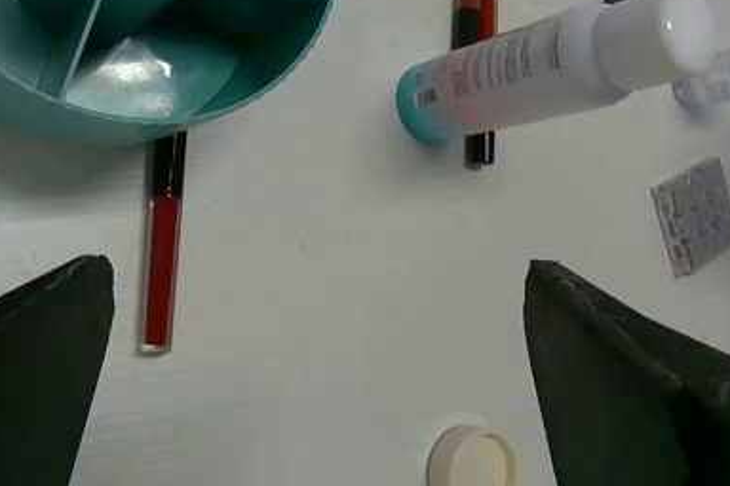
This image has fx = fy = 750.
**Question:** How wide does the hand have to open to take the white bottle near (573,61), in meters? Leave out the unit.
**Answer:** 0.042

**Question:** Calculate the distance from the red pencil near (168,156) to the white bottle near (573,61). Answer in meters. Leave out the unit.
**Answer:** 0.172

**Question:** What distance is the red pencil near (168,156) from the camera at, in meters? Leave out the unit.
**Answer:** 0.319

